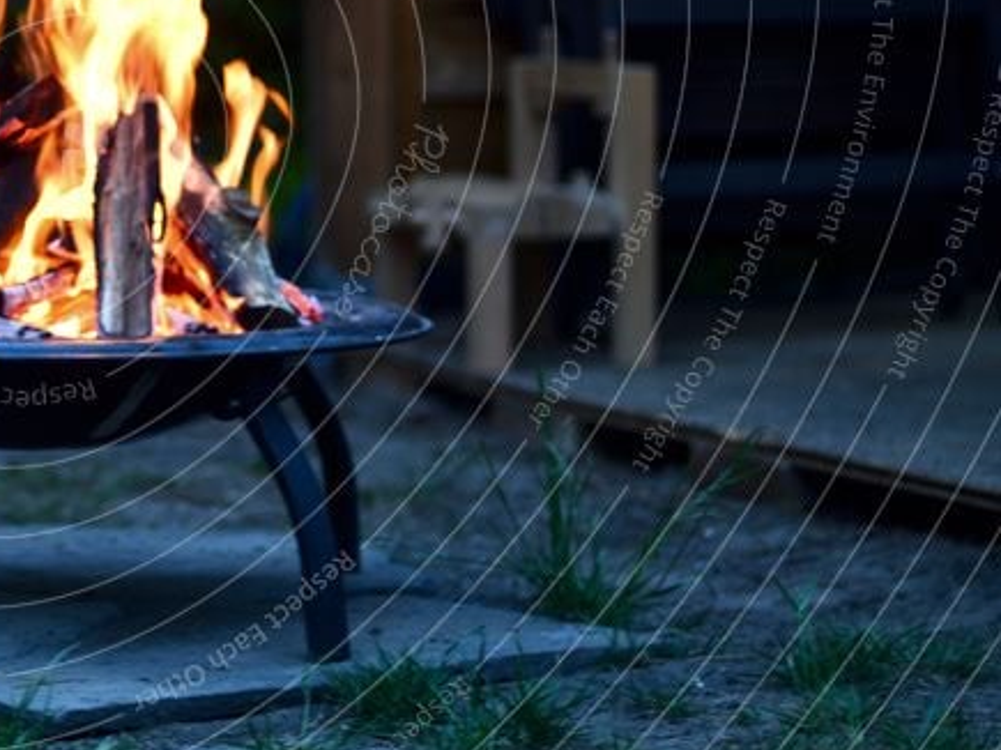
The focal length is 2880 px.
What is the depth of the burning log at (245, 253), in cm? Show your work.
Endpoints: (197, 158), (263, 328)
Physical span ≈ 26.4 cm
Span in the image = √((263 − 197)² + (328 − 158)²) = 182 px
Depth = focal length × physical span ÷ span in the image = 2880 × 26.4 ÷ 182 = 417.8 cm
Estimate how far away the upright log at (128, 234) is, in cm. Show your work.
Endpoints: (137, 100), (135, 340)
Physical span ≈ 33.4 cm
Span in the image = √((137 − 135)² + (340 − 100)²) = 240 px
Depth = focal length × physical span ÷ span in the image = 2880 × 33.4 ÷ 240 = 400.8 cm
